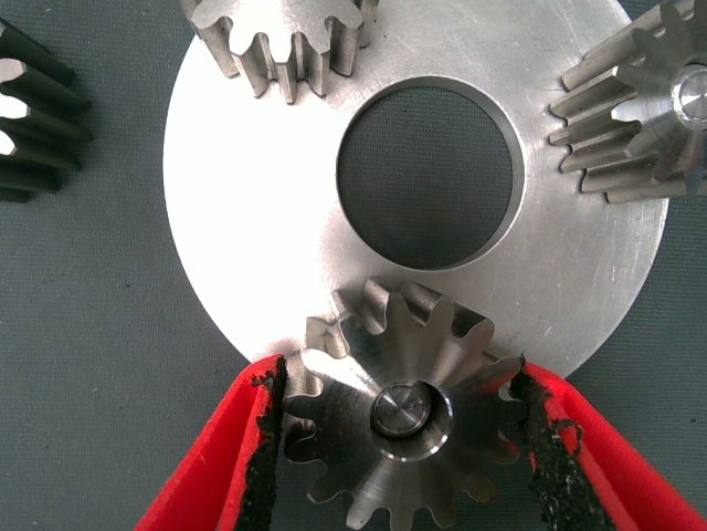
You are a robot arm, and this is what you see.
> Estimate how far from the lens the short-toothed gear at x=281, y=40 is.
I'd say 3.4 in.
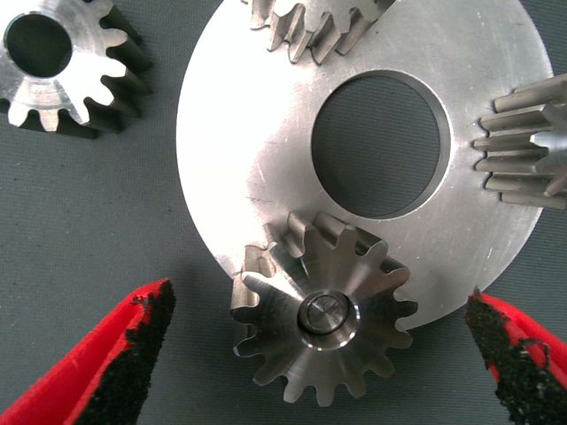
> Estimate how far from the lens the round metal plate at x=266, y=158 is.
I'd say 4.5 in.
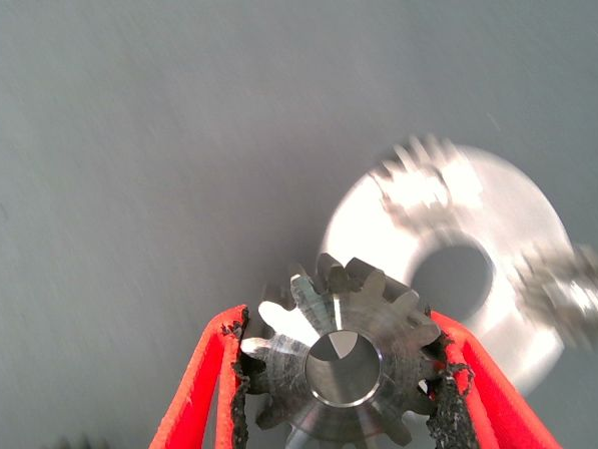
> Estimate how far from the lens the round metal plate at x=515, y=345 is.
I'd say 8.4 in.
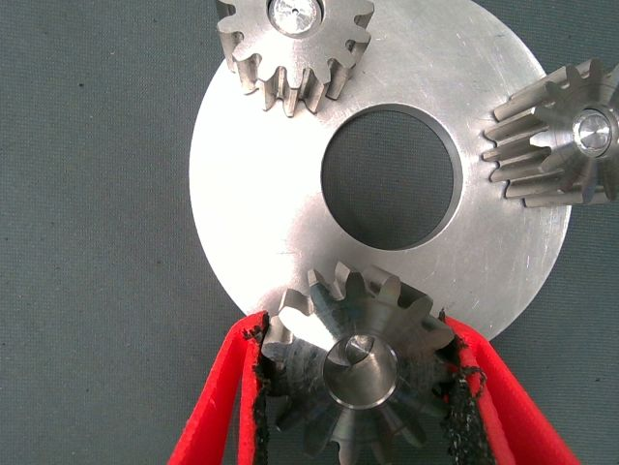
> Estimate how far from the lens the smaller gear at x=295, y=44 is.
I'd say 4.1 in.
